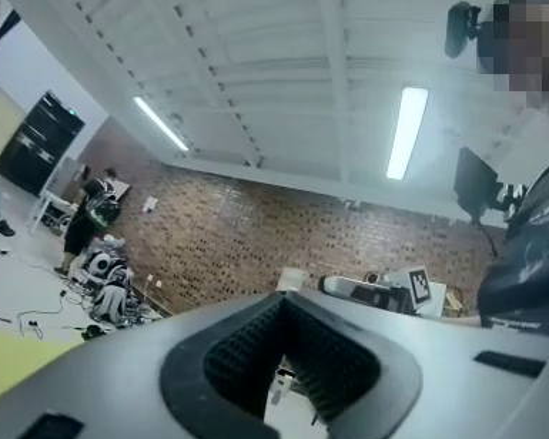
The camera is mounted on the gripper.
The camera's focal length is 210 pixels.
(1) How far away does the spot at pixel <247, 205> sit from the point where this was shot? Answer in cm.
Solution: 340.2 cm
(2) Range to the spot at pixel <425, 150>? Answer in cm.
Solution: 210.8 cm
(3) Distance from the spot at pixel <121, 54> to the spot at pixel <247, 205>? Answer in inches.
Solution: 118.2 in
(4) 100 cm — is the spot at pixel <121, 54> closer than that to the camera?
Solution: no
